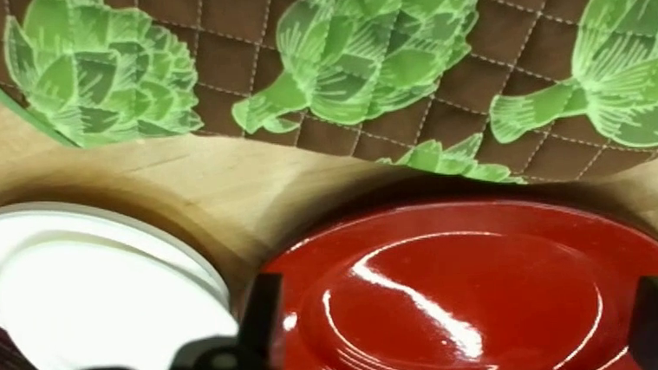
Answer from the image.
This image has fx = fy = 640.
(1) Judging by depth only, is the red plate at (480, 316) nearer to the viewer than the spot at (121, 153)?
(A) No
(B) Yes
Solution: (A)
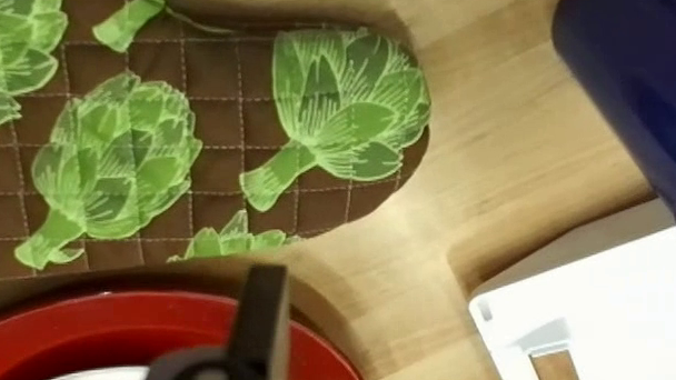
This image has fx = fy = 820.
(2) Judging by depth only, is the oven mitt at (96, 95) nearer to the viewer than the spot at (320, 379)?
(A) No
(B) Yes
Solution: (B)
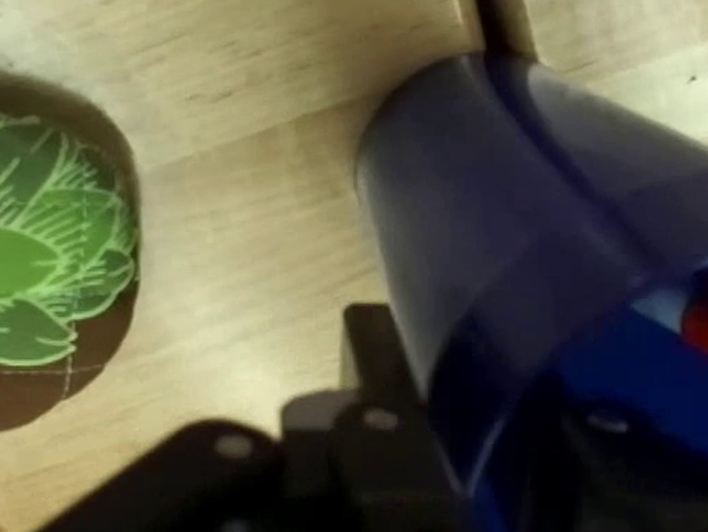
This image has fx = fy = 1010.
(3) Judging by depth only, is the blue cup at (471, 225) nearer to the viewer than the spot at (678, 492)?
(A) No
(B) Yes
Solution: (A)
